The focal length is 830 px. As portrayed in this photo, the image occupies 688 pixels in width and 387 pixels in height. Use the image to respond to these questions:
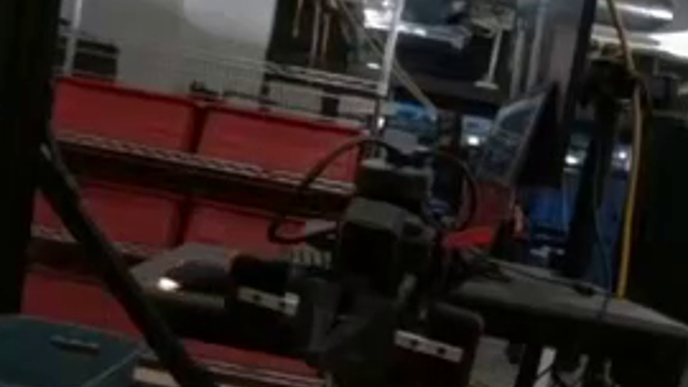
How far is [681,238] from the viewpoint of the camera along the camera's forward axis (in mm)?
3804

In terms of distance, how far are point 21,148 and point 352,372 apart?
38.0 centimetres

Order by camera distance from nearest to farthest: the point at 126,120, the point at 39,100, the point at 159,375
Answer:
the point at 39,100 → the point at 159,375 → the point at 126,120

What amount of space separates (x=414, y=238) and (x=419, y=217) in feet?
0.06

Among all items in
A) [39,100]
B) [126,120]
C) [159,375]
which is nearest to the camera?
[39,100]

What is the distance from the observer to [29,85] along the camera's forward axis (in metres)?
0.74

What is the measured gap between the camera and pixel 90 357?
0.74 meters

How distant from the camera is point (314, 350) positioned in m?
0.54

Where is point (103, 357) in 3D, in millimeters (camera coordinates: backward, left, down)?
(-740, 222, 151)

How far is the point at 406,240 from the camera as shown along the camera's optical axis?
1.977 feet

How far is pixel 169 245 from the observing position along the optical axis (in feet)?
8.91

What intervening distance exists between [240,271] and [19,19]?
0.32m

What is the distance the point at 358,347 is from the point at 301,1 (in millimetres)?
4585

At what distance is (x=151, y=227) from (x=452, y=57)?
2813 millimetres

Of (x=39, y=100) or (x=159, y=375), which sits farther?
(x=159, y=375)

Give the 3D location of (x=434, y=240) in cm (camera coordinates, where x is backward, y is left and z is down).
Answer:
(-63.9, -6.9, 3.8)

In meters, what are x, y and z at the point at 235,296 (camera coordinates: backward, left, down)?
(-0.618, 0.082, 0.079)

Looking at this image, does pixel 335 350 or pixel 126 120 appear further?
pixel 126 120

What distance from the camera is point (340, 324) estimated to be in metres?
0.56

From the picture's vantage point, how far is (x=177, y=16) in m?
5.00

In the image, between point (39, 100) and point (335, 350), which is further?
point (39, 100)

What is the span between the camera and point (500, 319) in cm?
108.8

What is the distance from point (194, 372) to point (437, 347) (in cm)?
26.8
